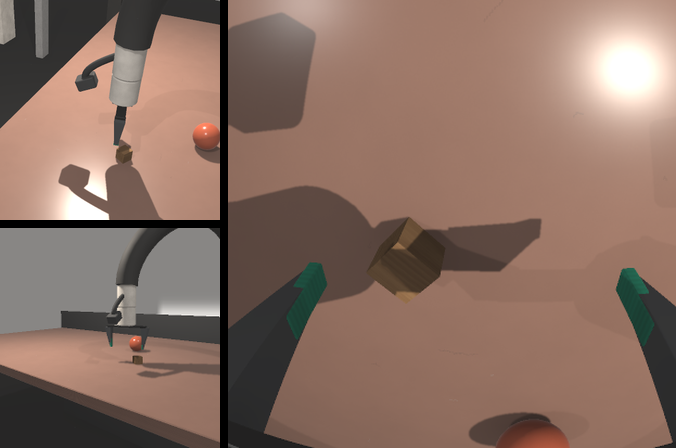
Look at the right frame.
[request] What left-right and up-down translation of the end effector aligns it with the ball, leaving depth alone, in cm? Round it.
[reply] 4 right and 17 down
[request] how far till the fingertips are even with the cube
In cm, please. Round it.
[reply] 3
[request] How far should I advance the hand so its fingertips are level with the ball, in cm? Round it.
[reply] 1
